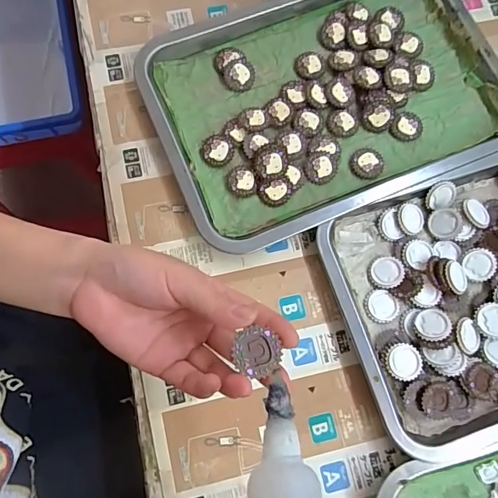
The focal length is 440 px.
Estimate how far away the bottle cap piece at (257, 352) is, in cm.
24.2
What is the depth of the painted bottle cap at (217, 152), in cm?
38.3
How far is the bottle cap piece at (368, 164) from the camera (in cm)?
38.9
